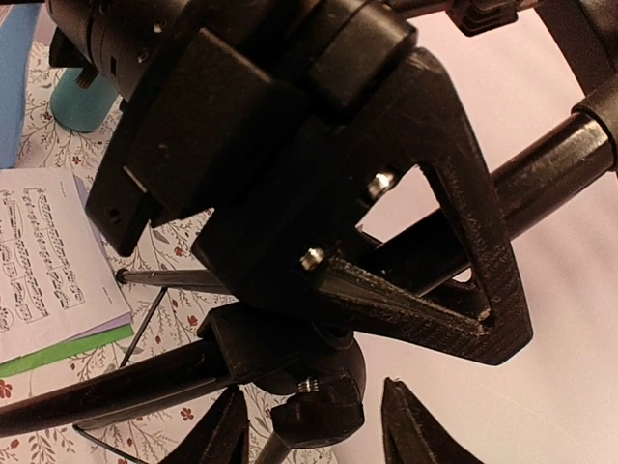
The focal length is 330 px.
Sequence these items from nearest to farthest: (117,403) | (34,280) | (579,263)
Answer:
(117,403)
(34,280)
(579,263)

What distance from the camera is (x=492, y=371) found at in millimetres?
373

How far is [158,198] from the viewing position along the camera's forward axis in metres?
0.048

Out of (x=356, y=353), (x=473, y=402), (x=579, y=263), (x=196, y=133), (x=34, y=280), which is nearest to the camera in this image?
(x=196, y=133)

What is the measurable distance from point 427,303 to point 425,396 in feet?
1.399

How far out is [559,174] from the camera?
0.066m

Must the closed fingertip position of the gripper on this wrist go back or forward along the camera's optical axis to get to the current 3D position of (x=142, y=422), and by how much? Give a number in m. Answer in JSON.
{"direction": "forward", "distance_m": 0.172}

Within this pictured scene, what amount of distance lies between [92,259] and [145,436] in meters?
0.205

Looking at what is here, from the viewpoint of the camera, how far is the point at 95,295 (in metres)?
0.301

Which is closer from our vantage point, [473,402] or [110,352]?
[110,352]

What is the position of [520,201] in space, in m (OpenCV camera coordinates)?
(0.052, -0.007, 0.070)

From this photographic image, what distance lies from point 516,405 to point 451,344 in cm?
41.9

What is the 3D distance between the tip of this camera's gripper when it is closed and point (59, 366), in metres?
0.284

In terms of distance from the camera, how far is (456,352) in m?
0.077

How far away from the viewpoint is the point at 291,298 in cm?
7.2

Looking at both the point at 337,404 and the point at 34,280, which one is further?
the point at 34,280

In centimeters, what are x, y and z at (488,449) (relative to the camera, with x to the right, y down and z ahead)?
(25.2, 31.2, 34.8)

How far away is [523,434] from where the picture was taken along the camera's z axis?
0.327 metres

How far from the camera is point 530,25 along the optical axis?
0.389 meters

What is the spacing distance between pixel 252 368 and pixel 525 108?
0.509 m

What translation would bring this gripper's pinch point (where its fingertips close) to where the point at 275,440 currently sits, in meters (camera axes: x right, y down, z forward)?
(-0.018, 0.045, 0.037)

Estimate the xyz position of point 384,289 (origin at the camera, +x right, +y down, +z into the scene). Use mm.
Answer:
(18, 15, 78)

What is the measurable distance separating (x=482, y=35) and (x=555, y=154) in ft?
1.745

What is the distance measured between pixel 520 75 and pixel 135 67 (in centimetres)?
53.2

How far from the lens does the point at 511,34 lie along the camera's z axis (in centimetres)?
40.8

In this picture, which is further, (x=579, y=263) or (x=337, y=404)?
(x=579, y=263)

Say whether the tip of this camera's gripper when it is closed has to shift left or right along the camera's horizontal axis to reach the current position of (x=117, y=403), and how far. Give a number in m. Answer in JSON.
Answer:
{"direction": "left", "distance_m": 0.062}
